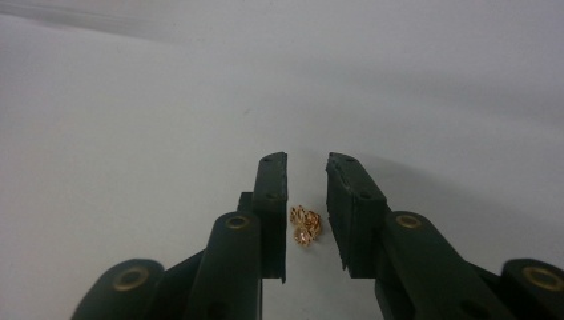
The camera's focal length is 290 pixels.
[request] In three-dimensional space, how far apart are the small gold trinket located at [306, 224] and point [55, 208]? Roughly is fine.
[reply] 0.16 m
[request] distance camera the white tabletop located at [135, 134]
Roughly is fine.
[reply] 0.18 m
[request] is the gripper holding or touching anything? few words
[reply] Nothing clearly gripped
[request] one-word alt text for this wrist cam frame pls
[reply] Trinket
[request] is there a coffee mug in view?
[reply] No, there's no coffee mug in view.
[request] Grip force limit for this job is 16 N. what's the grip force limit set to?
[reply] The grip force limit is 16 N.
